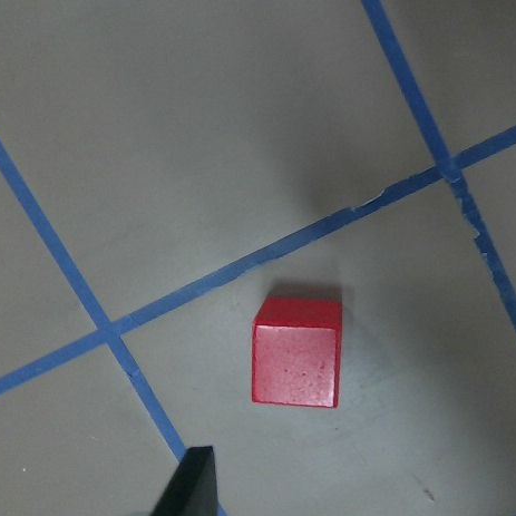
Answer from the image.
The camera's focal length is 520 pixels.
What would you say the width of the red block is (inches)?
1.8
